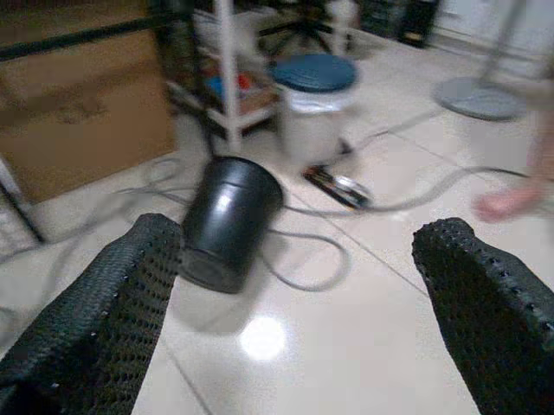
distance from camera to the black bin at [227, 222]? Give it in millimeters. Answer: Depth: 752mm.
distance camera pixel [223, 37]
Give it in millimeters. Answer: Approximately 974mm.
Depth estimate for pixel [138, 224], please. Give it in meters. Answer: About 0.09m.
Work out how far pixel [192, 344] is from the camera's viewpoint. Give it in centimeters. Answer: The depth is 76cm.
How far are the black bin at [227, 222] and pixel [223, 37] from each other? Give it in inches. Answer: It comes to 22in.
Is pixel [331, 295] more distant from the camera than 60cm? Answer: Yes.
